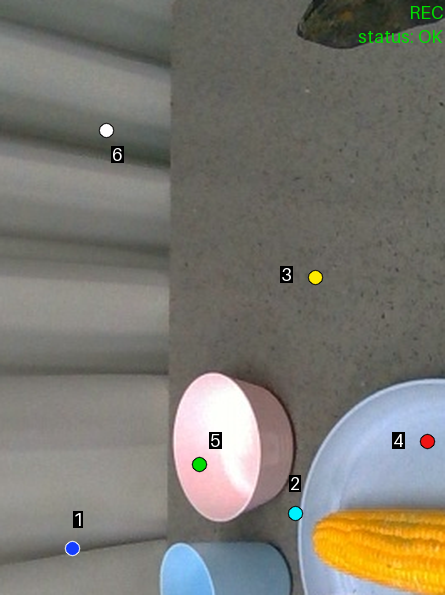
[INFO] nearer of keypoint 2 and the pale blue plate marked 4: the pale blue plate marked 4
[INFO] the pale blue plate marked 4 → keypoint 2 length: 14.9 centimetres
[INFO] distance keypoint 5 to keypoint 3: 19.3 centimetres
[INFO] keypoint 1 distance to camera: 61.8 centimetres
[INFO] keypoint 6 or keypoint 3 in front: keypoint 3
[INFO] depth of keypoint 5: 57.4 centimetres
